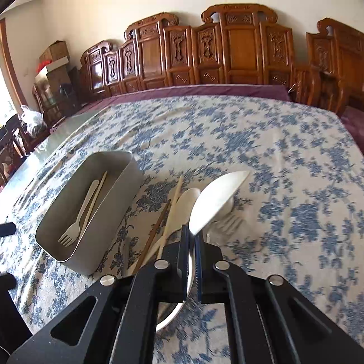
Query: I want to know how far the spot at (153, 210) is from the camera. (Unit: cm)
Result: 26 cm
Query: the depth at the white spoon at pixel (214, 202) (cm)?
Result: 12 cm
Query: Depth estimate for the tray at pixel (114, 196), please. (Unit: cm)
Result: 23 cm
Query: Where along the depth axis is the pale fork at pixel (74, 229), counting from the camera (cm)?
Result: 24 cm
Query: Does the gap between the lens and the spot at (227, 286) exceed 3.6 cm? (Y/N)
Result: Y
